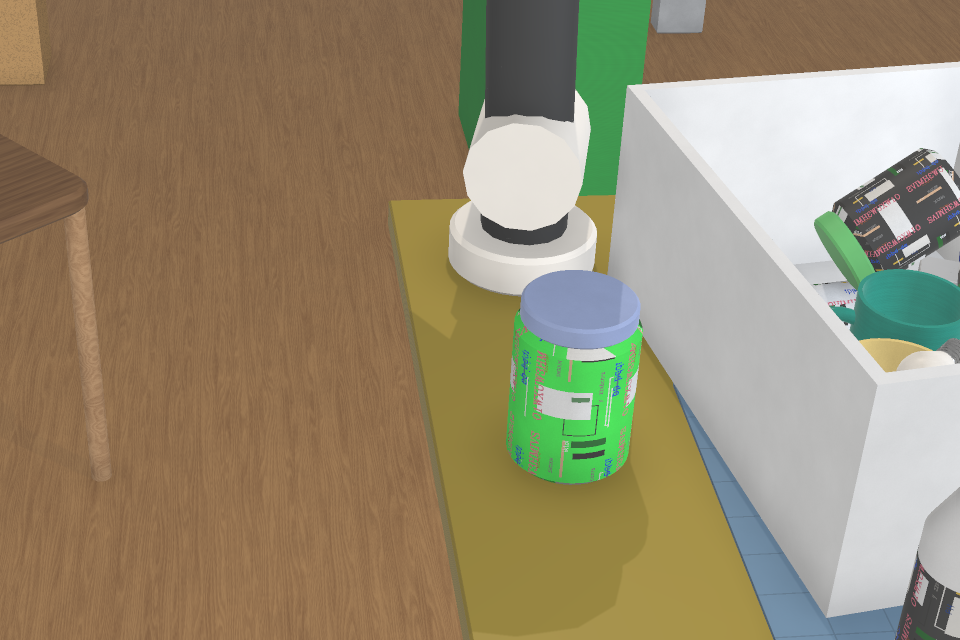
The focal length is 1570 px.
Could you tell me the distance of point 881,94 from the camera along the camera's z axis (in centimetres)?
122.7

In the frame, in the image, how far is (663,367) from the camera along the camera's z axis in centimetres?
116.1

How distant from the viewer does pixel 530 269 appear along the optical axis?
1.23m

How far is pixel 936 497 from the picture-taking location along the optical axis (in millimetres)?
910

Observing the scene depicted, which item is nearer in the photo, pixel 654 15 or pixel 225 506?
pixel 225 506

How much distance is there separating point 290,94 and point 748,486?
2.45m

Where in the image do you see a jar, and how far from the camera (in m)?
(893, 217), 1.110 m

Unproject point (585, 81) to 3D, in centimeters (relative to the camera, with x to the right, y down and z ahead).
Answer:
(16.9, -38.1, 250.8)

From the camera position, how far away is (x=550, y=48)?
115.5 centimetres

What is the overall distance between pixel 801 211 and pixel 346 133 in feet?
6.63

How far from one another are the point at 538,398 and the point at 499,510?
0.08 metres

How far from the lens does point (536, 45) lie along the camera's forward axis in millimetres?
1152

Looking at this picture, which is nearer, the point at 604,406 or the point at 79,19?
the point at 604,406

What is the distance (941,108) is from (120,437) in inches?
56.02

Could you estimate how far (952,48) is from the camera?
373.5 cm

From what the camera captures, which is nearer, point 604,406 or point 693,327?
point 604,406

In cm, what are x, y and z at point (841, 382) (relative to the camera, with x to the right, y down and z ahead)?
(20.5, 3.5, 89.0)

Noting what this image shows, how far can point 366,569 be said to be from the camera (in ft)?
6.84
